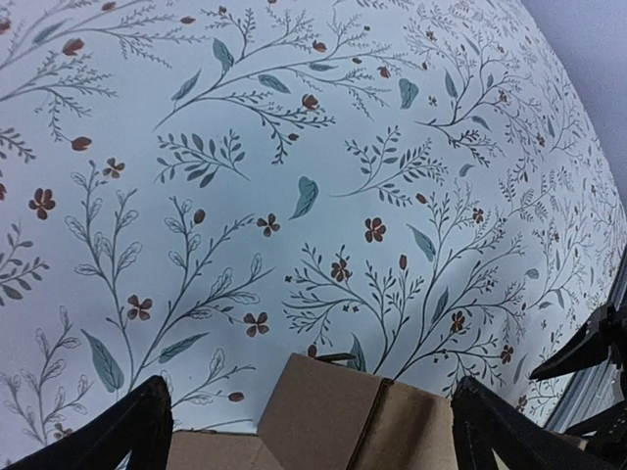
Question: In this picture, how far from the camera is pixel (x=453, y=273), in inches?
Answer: 9.0 inches

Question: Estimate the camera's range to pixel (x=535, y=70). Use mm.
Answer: 362 millimetres

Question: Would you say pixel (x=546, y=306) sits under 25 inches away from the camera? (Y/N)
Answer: Y

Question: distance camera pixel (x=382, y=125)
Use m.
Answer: 0.227 metres

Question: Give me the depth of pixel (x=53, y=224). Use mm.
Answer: 140 millimetres

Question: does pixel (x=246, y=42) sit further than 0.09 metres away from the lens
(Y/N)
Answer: Y

